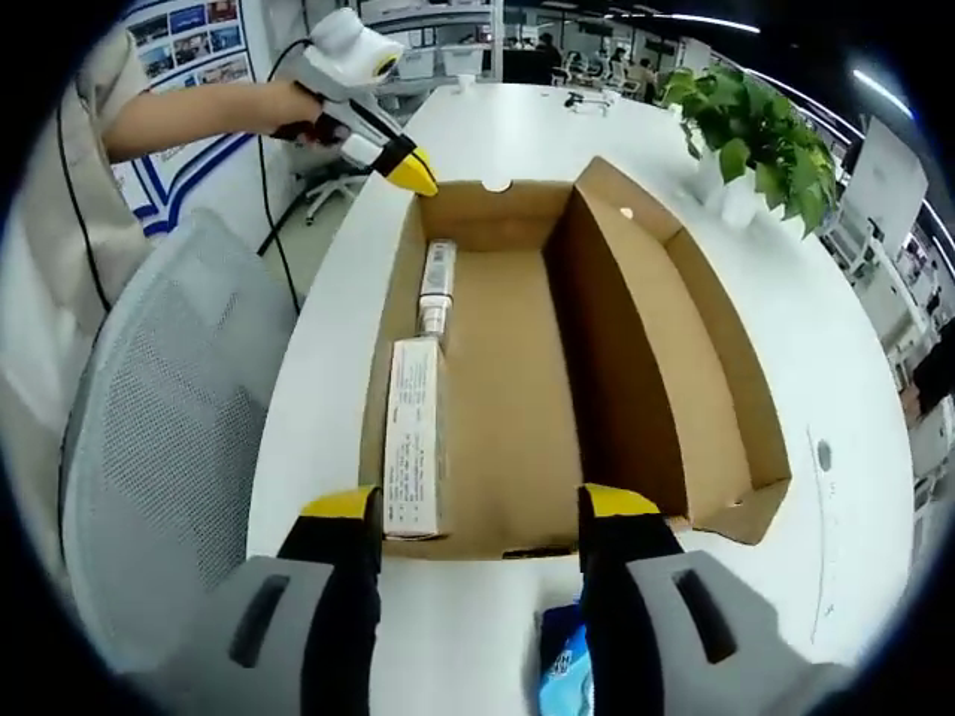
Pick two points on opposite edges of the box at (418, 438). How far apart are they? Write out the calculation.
Actual size ~ 3.1 cm
Edge pixels: (385, 438), (442, 438)
Size in pixels = 442 - 385 = 57 px
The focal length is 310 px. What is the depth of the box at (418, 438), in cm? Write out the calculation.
Depth = focal length * actual size / size in pixels = 310 * 3.1 / 57 = 16.9 cm
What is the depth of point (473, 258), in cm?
32.5
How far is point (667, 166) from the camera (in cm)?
52.6
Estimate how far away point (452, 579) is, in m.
0.169
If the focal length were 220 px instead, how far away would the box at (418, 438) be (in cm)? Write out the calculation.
Depth = focal length * actual size / size in pixels = 220 * 3.1 / 57 = 12.0 cm
